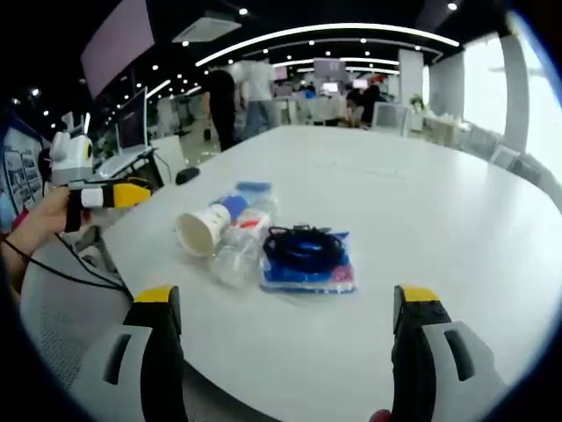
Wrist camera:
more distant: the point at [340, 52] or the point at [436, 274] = the point at [340, 52]
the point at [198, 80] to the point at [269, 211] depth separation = 3393 mm
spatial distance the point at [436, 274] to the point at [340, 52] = 6098 mm
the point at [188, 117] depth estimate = 4001 mm
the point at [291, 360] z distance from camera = 150 mm
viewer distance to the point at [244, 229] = 261 mm
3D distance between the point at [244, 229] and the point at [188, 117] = 5085 mm
